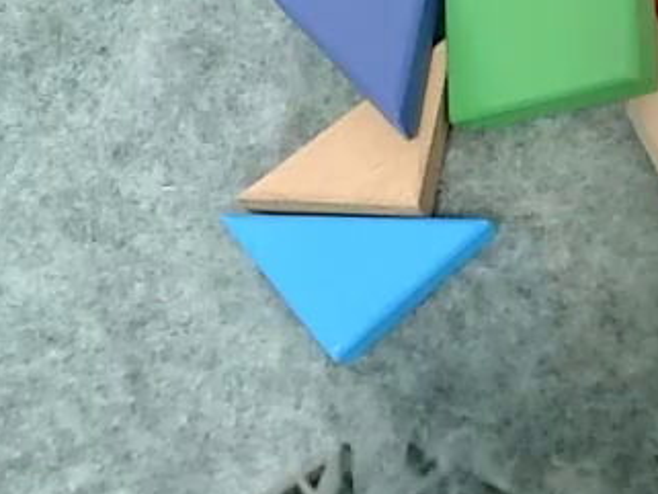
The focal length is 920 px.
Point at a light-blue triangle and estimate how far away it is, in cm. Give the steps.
Location: (351, 273)
Endpoints: (358, 218), (358, 353)
Apparent size = 353 - 218 = 135 px
Physical size: about 2.3 cm
Distance from the camera = focal length * physical size / apparent size = 920 * 2.3 / 135 = 15.7 cm
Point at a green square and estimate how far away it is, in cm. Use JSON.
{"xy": [552, 25], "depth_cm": 15.1}
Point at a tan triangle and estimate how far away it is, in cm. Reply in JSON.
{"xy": [359, 169], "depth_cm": 16.1}
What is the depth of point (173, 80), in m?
0.186
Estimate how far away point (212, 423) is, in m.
0.167
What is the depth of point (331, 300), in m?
0.157
